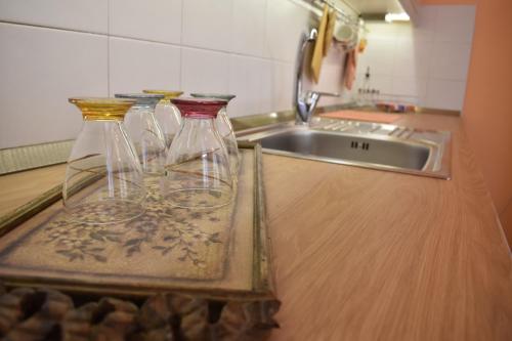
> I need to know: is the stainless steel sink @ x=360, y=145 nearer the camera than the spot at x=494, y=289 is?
no
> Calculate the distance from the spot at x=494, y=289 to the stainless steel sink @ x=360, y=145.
about 62.6 cm
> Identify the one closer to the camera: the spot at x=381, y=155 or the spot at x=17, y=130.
the spot at x=17, y=130
